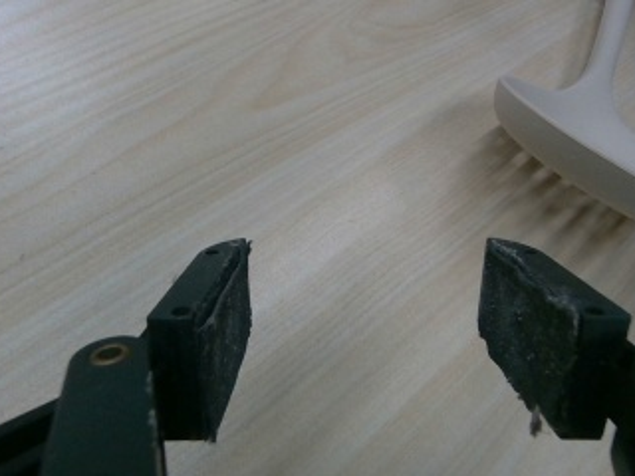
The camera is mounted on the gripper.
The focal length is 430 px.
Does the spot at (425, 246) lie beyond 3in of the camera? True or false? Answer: true
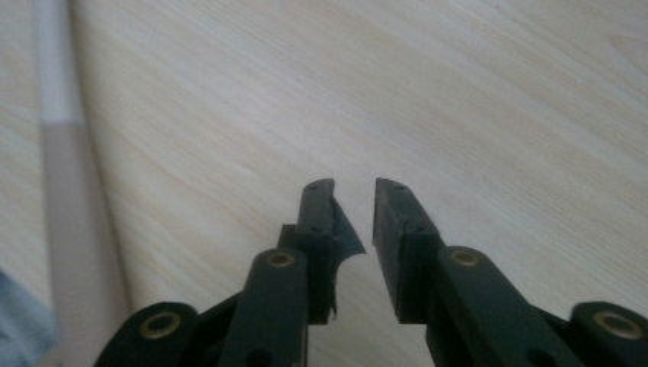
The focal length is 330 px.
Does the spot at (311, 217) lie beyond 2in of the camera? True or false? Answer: true
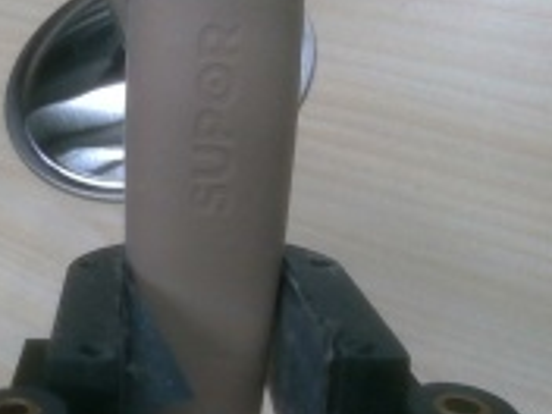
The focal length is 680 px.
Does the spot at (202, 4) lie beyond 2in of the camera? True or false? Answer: true
